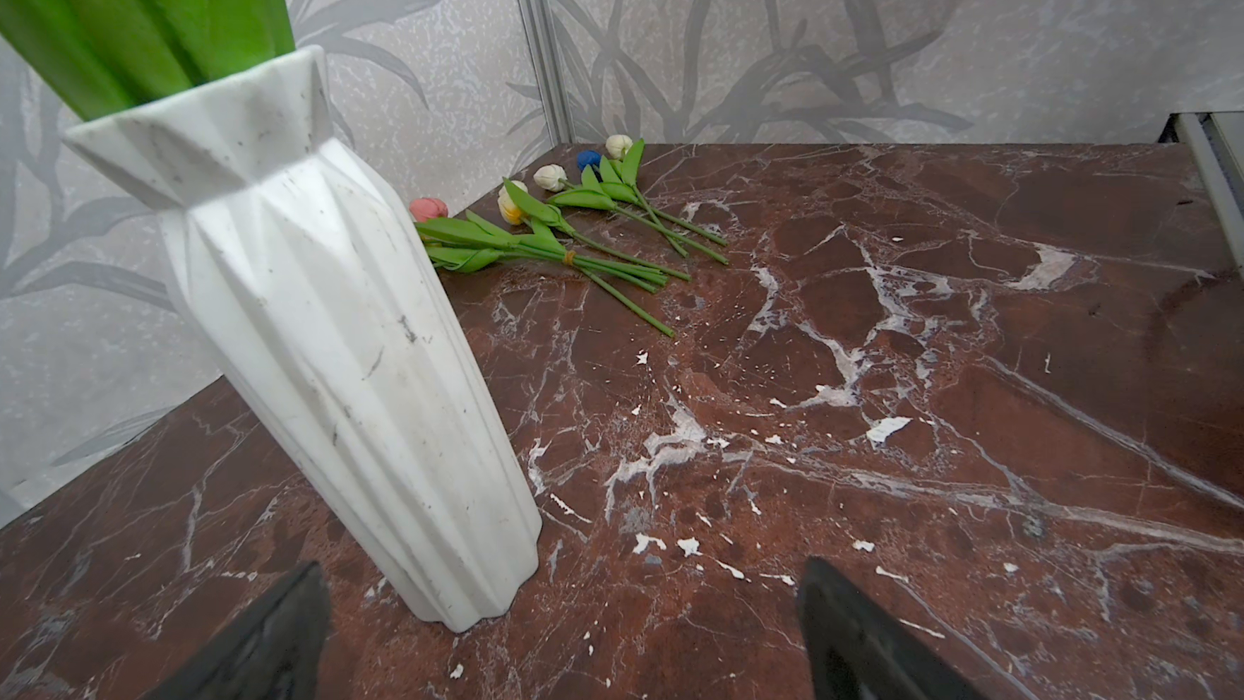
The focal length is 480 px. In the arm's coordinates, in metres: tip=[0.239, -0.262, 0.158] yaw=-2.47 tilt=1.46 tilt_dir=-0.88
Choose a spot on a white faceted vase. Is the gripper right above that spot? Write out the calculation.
White faceted vase: pixel (305, 286)
Spot straight below the gripper: below the picture
Offset right in the picture ~ -0.070 m
Offset up in the picture ~ 0.076 m
Picture right, in the arm's axes = (cos(yaw), sin(yaw)) = (cos(-2.47), sin(-2.47)) = (-0.783, -0.622)
Picture up, in the arm's axes = (-sin(yaw), cos(yaw)) = (0.622, -0.783)
Move = offset right * picture right + offset up * picture up = -0.070 * (-0.783, -0.622) + 0.076 * (0.622, -0.783) = (0.102, -0.016) m
Goal = tip + move = (0.239, -0.262) + (0.102, -0.016) = (0.341, -0.278) m
Length of the move = sqrt(0.102**2 + (-0.016)**2) = 0.103 m
Lined up (within 0.02 m)? 0.103 >= 0.02, so no
